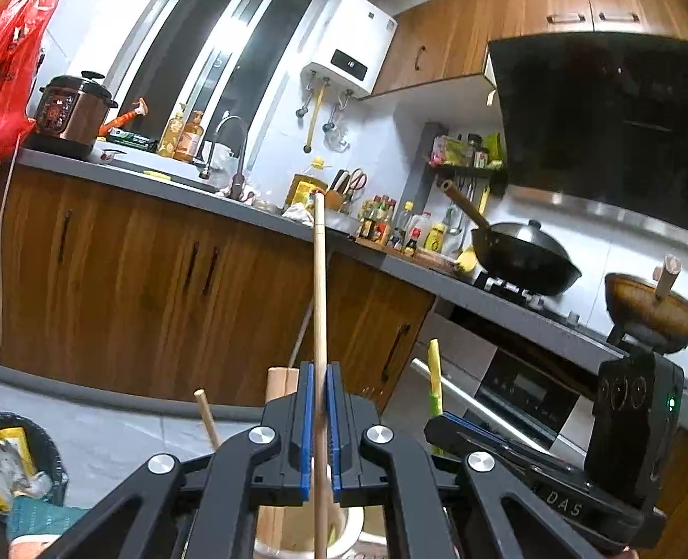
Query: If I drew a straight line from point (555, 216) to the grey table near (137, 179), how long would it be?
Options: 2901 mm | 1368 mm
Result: 1368 mm
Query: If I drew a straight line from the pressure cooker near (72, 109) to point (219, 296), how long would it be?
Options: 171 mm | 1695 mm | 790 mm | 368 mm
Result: 790 mm
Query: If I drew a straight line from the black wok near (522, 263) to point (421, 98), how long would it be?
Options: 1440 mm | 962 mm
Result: 962 mm
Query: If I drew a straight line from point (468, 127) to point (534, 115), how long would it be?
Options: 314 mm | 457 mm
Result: 457 mm
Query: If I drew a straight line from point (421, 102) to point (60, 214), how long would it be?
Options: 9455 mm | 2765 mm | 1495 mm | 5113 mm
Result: 1495 mm
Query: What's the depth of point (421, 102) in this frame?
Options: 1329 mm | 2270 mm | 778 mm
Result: 1329 mm
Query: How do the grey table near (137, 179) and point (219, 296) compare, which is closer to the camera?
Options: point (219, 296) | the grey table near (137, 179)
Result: the grey table near (137, 179)
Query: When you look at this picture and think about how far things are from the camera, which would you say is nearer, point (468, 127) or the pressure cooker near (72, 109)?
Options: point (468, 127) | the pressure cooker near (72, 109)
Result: the pressure cooker near (72, 109)
